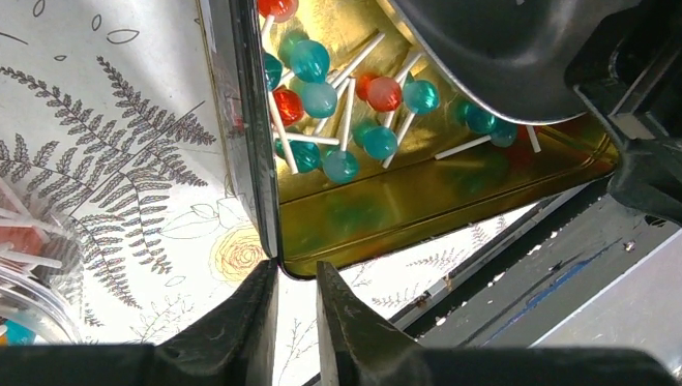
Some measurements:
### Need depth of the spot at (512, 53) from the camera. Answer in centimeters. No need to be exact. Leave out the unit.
17

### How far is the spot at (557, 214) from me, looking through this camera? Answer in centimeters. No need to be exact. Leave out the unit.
32

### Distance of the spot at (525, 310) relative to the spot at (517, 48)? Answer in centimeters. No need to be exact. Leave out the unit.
25

